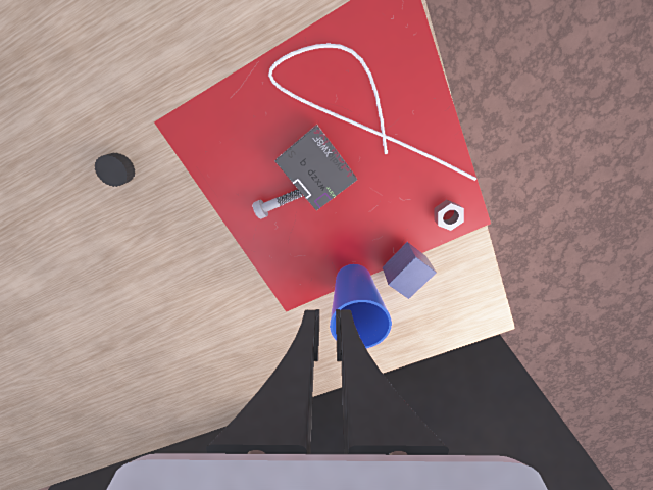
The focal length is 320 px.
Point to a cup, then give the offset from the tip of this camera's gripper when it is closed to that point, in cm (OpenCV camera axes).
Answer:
(363, 313), offset (5.0, 6.1, 28.2)

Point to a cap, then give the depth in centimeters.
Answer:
[114, 169], 37.8 centimeters

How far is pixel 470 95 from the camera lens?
112.1 centimetres

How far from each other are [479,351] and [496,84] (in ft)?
3.080

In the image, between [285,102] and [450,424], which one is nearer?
[285,102]

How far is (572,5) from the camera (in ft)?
3.322

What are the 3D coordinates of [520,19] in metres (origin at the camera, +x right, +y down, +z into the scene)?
(0.629, -0.728, 1.028)

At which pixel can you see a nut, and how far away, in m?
(453, 219), 0.417 m

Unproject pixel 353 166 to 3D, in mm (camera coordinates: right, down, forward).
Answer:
(34, -97, 396)

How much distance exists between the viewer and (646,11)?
1020 millimetres

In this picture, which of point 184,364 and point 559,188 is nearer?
point 184,364

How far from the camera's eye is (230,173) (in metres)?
0.398

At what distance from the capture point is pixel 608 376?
1.710 metres

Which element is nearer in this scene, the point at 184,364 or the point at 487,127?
the point at 184,364

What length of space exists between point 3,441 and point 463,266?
0.913 m

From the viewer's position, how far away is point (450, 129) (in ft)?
1.239

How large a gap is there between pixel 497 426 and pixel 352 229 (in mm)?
425

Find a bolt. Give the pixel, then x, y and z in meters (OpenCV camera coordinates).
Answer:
(274, 203), at (-0.065, -0.052, 0.398)

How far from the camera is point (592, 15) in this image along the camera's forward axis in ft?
3.360

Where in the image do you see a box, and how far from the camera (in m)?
(316, 167), 0.374 m

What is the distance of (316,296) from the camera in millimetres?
478

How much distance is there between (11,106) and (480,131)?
1.258 metres

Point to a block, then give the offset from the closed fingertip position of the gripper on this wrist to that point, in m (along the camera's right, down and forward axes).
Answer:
(408, 271), offset (0.104, 0.001, 0.256)
